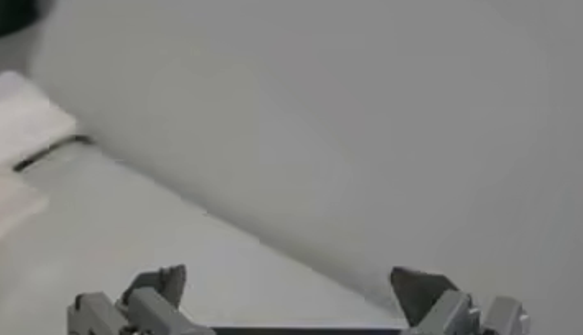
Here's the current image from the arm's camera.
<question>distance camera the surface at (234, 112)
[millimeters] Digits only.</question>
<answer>537</answer>
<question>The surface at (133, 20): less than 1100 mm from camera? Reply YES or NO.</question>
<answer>YES</answer>
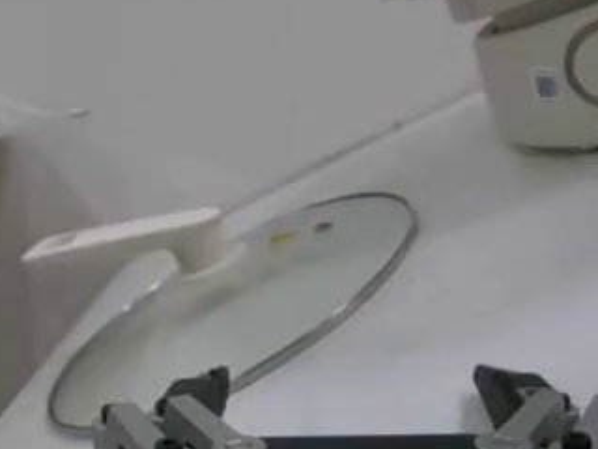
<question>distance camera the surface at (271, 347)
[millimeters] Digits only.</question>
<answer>340</answer>
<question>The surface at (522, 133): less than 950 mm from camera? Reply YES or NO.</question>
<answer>YES</answer>
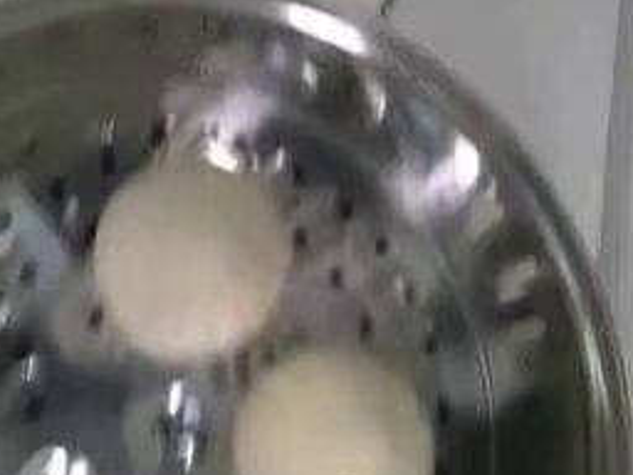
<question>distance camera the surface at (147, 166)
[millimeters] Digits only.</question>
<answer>329</answer>
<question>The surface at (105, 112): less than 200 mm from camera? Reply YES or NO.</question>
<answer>NO</answer>
